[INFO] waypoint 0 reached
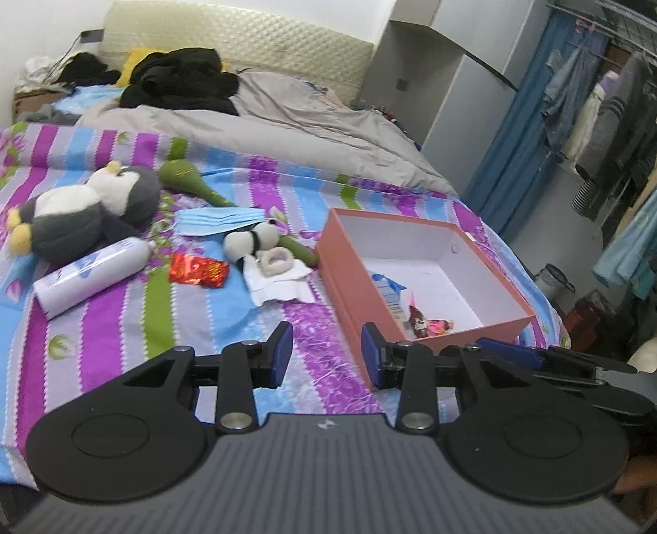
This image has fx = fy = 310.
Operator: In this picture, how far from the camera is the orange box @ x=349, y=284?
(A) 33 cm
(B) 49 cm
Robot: B
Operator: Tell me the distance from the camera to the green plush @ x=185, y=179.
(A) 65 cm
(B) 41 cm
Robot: A
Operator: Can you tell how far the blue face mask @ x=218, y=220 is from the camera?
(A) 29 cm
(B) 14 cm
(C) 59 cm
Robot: C
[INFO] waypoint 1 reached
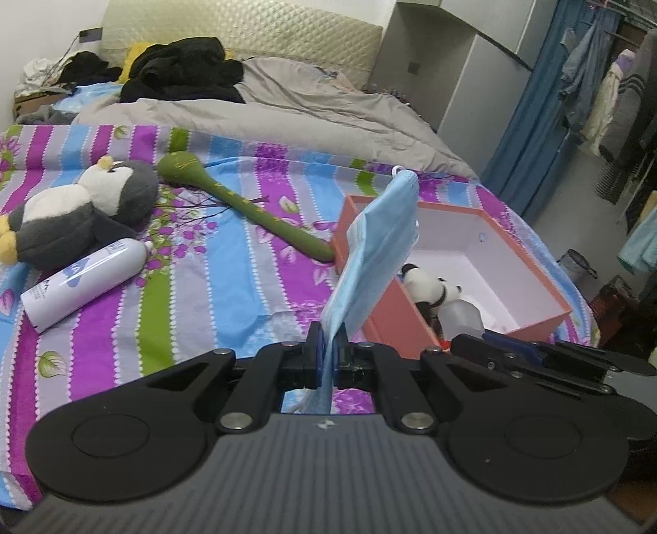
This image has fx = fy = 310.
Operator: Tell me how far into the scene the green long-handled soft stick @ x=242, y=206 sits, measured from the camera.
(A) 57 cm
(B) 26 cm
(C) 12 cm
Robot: A
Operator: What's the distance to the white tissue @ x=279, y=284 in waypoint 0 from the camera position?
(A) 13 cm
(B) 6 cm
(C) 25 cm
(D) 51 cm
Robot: D
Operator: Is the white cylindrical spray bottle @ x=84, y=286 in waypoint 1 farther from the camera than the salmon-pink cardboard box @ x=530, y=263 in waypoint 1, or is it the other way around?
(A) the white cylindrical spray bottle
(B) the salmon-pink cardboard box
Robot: B
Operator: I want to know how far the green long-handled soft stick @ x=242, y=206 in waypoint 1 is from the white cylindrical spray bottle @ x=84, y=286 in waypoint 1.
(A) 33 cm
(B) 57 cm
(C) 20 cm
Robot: A
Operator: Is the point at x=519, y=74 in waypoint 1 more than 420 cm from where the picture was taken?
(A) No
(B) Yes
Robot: A
